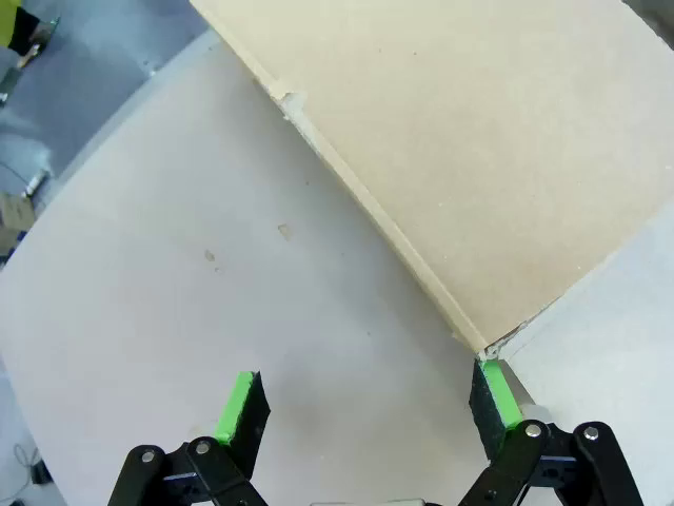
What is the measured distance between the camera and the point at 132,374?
0.269 m

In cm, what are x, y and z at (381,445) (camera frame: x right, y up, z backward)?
(2.9, -12.1, -22.7)

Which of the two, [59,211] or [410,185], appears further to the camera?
[59,211]

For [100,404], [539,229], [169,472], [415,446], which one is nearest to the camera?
[169,472]

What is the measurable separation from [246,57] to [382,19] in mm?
68

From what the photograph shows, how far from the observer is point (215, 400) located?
0.252 m

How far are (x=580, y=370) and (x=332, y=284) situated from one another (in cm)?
16.0

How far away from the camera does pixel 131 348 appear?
0.272m

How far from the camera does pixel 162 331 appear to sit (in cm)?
26.8

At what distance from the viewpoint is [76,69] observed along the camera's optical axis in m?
1.462

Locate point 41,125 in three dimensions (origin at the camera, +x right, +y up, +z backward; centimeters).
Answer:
(-152.7, 68.7, -146.7)

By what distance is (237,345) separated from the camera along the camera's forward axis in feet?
0.835

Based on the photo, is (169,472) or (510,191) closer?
(169,472)

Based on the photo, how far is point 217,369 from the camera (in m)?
0.255

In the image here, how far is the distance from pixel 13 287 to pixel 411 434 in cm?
42.9

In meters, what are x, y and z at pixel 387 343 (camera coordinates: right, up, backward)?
(0.032, -0.053, -0.236)

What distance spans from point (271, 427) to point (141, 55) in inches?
68.19

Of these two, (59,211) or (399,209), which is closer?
(399,209)

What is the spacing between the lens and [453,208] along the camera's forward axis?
0.422 feet

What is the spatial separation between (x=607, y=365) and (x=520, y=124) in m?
0.100

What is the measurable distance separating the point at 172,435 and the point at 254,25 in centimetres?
28.2

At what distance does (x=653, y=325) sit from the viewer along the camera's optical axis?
0.119 metres

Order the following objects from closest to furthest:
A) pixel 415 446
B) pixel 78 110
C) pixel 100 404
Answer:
1. pixel 415 446
2. pixel 100 404
3. pixel 78 110
